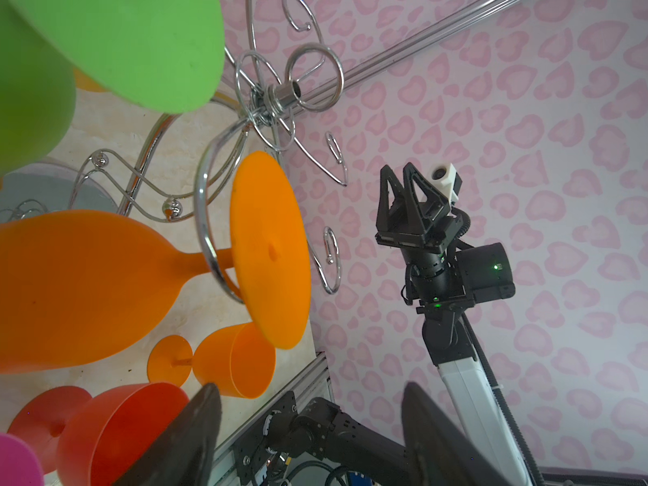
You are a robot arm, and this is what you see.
- more remote of pixel 500,127 and pixel 322,210: pixel 322,210
- lens-to-pixel 369,154 distance: 80.6 cm
- real distance pixel 467,62 to pixel 357,51: 27.8 cm
